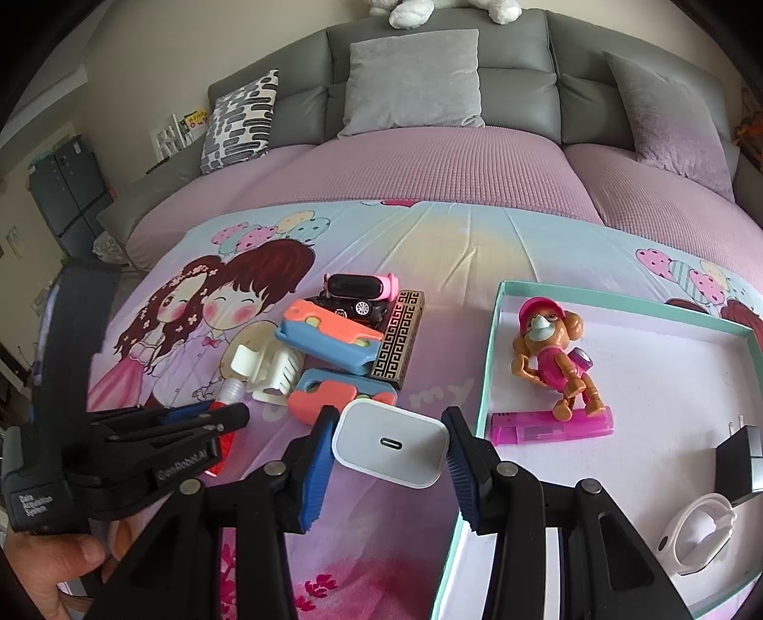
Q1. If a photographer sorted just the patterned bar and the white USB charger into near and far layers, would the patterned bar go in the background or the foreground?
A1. the background

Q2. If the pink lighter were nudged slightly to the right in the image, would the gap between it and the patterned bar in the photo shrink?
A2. no

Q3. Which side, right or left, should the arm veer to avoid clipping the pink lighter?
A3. left

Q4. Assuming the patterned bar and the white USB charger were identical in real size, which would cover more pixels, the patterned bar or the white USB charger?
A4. the white USB charger

